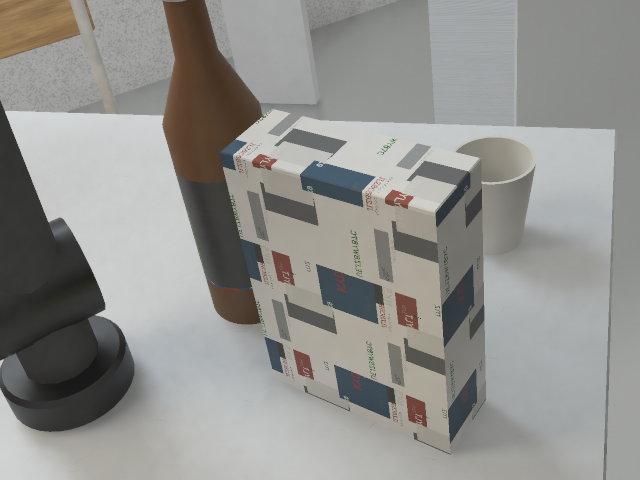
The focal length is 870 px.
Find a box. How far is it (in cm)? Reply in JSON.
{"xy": [366, 270], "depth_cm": 54.6}
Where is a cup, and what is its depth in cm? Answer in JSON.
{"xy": [503, 195], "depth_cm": 72.3}
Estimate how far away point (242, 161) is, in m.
0.551
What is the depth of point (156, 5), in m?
3.001
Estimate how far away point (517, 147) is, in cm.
76.0
